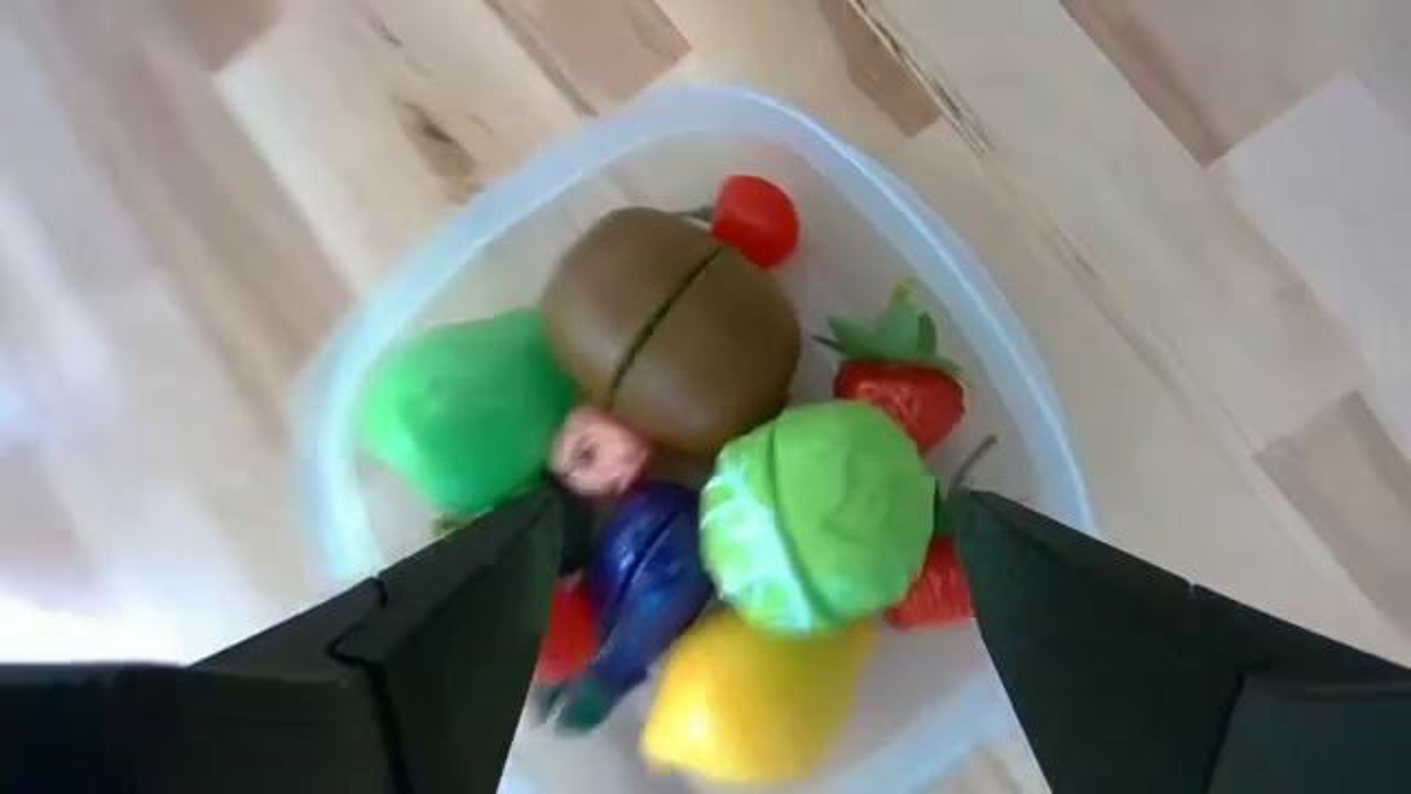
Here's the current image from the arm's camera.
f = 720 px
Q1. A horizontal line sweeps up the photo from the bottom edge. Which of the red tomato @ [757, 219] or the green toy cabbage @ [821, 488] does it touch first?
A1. the green toy cabbage

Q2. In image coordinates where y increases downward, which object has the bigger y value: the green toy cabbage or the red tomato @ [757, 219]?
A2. the green toy cabbage

